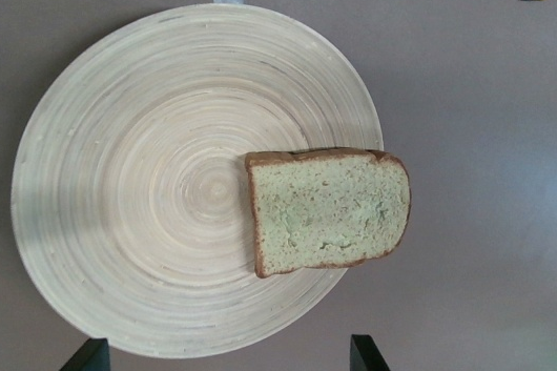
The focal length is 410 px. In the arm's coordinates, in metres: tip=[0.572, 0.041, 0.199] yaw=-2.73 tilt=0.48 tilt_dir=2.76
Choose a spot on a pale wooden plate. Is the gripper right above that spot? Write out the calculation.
Pale wooden plate: pixel (128, 198)
Going straight down, the gripper lands at: (162, 177)
Offset right in the image: about -0.028 m
Offset up in the image: about -0.013 m
Image right, in the arm's axes = (cos(yaw), sin(yaw)) = (cos(-2.73), sin(-2.73)) = (-0.916, -0.400)
Image up, in the arm's axes = (-sin(yaw), cos(yaw)) = (0.400, -0.916)
Move = offset right * image right + offset up * image up = -0.028 * (-0.916, -0.400) + (-0.013) * (0.400, -0.916) = (0.020, 0.023) m
Goal = tip + move = (0.572, 0.041) + (0.020, 0.023) = (0.592, 0.064) m
Distance to move = sqrt(0.020^2 + 0.023^2) = 0.030 m
Lined up (within 0.02 m)? 0.030 >= 0.02, so no
